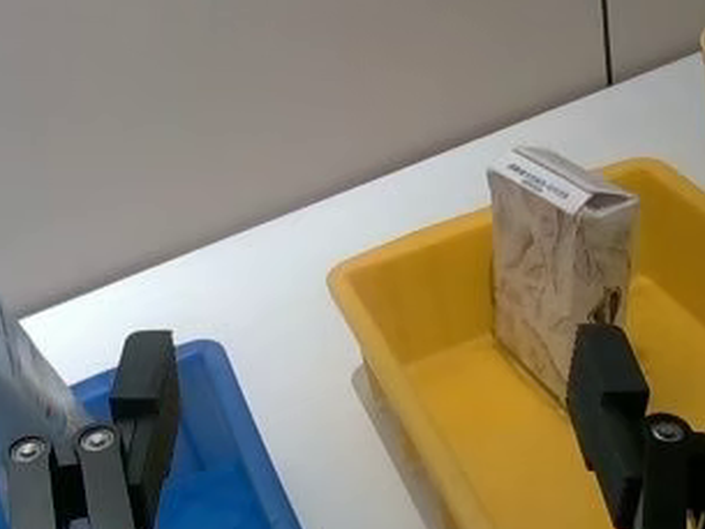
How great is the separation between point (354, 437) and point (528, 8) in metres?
0.309

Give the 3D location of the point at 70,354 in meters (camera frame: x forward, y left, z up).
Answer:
(0.519, 0.161, -0.052)

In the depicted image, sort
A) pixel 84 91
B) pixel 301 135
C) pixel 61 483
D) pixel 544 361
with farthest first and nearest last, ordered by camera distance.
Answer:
pixel 301 135
pixel 84 91
pixel 544 361
pixel 61 483

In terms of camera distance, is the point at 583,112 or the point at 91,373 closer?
the point at 91,373

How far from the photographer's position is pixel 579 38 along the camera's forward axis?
2.000ft

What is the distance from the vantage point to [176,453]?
0.425 metres

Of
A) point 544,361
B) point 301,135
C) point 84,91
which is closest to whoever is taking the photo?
point 544,361

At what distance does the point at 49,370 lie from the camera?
0.339 m

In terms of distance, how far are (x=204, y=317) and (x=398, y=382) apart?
19.4 centimetres

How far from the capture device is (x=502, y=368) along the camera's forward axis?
446 mm

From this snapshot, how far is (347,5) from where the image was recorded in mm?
532

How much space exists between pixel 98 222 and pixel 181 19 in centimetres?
13.0

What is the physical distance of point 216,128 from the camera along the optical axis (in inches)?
21.07

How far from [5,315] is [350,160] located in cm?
30.1

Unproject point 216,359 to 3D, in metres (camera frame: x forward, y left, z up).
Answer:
(0.395, 0.059, -0.041)

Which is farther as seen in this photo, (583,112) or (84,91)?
(583,112)

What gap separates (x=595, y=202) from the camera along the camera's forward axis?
1.173 ft

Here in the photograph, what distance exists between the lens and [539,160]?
0.384 metres

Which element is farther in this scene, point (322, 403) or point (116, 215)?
point (116, 215)

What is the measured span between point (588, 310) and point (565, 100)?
0.939ft

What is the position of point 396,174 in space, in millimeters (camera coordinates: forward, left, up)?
(612, -29, 61)

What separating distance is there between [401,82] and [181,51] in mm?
144

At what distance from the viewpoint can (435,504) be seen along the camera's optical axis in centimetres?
39.7
